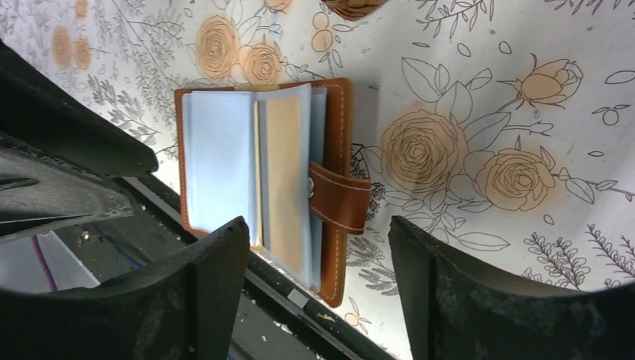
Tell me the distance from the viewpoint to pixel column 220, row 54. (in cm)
21 cm
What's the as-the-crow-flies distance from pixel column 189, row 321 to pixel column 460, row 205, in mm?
120 mm
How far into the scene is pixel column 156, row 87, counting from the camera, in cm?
25 cm
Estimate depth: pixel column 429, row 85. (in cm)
15 cm
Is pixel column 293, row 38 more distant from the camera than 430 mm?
No
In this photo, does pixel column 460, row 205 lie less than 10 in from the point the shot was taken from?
Yes
